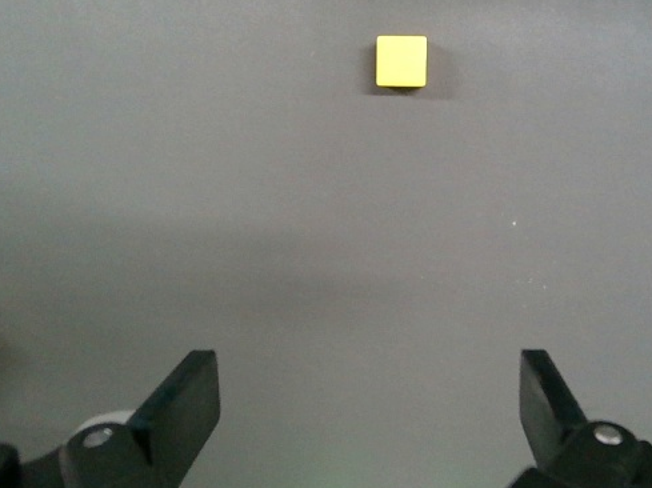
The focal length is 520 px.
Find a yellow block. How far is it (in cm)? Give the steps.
Pixel: (403, 54)
Edges: (401, 36), (401, 87)
Apparent span = 87 - 36 = 51 px
Real span ≈ 5.0 cm
Distance from the camera = focal length * real span / apparent span = 520 * 5.0 / 51 = 51.0 cm
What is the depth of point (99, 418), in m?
0.668
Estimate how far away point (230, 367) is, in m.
0.647
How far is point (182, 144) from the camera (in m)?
0.598
